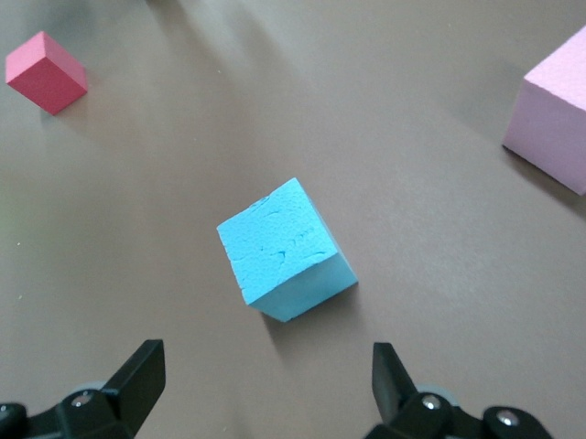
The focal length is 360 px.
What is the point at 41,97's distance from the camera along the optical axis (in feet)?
1.472

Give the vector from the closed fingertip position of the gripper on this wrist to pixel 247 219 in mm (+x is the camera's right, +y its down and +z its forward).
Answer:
(-19, -61, 57)

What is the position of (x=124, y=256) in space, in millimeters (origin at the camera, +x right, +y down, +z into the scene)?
(-159, 33, 328)

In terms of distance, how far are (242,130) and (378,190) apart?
15.1 cm

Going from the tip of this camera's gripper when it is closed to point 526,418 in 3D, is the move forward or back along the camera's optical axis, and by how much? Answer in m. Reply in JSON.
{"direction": "back", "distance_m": 0.070}

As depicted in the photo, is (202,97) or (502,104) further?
(202,97)

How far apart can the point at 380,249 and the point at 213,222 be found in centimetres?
14.5

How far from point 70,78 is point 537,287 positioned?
0.536m

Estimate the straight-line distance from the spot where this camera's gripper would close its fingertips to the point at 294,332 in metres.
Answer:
0.085

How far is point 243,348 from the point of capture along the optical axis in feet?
0.832

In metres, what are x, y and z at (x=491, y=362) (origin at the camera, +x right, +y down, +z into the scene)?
(0.112, 0.081, 0.201)

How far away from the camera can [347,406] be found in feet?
0.709

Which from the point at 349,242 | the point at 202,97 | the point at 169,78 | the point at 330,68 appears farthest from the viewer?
the point at 169,78

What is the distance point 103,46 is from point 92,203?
10.65 inches

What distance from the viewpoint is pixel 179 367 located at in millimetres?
264

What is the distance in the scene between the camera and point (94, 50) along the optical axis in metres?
0.503

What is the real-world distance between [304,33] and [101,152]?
0.862 ft

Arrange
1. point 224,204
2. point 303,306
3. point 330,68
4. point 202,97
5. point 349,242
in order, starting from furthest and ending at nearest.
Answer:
point 202,97 → point 330,68 → point 224,204 → point 349,242 → point 303,306

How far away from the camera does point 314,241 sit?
20.1 cm

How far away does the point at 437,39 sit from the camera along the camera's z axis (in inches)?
12.10

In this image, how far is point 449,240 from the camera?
0.775ft

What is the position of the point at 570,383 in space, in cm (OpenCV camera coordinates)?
(14.5, 8.6, 18.5)

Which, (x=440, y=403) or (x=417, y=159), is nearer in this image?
(x=440, y=403)

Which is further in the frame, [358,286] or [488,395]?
[358,286]

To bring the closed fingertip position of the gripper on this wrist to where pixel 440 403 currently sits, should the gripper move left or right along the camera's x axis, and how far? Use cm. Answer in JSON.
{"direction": "right", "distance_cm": 5.3}

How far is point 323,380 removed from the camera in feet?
0.744

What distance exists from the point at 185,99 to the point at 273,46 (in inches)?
4.41
